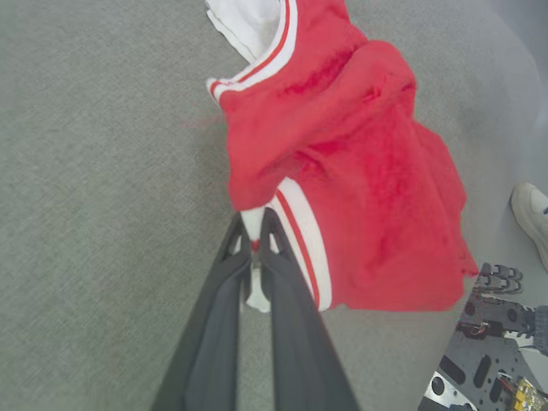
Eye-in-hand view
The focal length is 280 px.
I'm wondering how far the point at (x=96, y=170) is from the point at (x=77, y=59). (in mm)
100mm
Is the point at (x=390, y=369) or the point at (x=369, y=272) the nearer one?
the point at (x=369, y=272)
Need the farther of the point at (x=41, y=292) and the point at (x=96, y=170) from the camera.
the point at (x=96, y=170)
Give me the depth of the point at (x=344, y=48). (in mm)
214mm
So how far away from us is the point at (x=77, y=59) in this picture (mm)?
212mm
